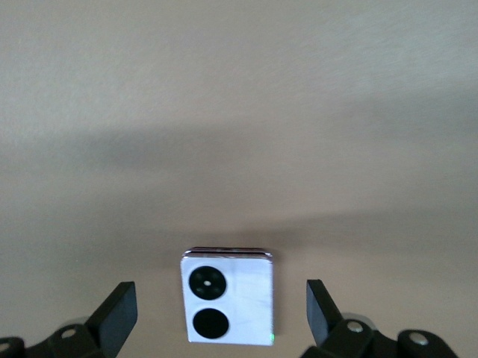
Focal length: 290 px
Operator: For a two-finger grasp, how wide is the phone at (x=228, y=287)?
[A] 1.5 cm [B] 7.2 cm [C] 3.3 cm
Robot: B
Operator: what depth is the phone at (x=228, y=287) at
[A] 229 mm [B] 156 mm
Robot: A
